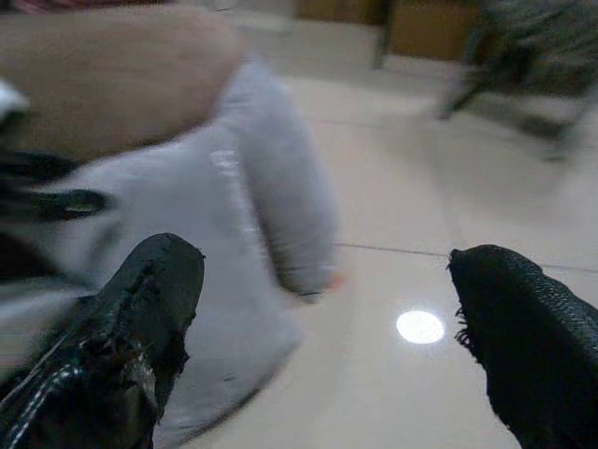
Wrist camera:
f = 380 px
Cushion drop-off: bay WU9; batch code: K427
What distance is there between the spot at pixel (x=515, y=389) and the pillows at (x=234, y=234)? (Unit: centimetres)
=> About 43.4 centimetres.
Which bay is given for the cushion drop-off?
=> Bay WU9
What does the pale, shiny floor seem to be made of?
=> Glossy tiles
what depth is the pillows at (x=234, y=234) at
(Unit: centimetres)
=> About 49.1 centimetres.
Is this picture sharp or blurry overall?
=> Blurry, especially the background
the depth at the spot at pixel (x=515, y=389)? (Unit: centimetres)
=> About 7.6 centimetres.
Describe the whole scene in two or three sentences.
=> Two dark gripper fingers reach in from the lower left and lower right over a pale, glossy floor. Soft-looking grey and brown shapes, like cushions, fill the left side. Blurry furniture legs stand in the background at the top right.
